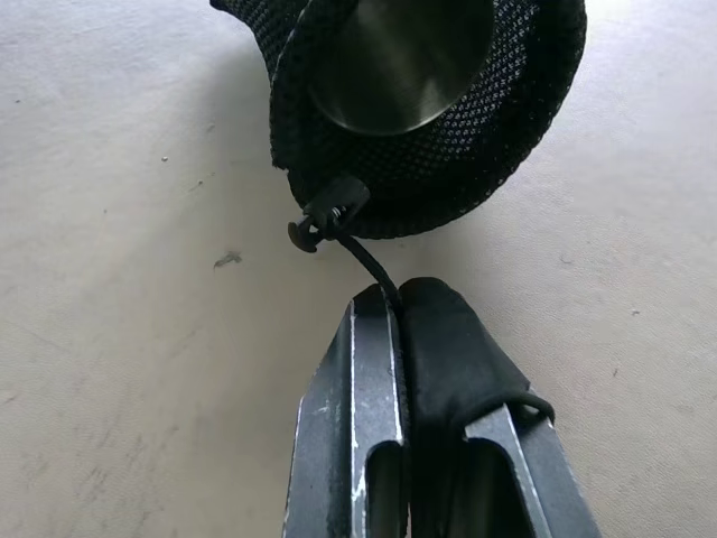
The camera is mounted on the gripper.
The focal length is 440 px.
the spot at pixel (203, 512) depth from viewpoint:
100 mm.
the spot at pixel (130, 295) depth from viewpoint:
127 mm.
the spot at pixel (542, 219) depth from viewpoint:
136 mm.
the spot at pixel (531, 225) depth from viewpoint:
135 mm.
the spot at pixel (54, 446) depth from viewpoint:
109 mm.
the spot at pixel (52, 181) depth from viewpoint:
145 mm.
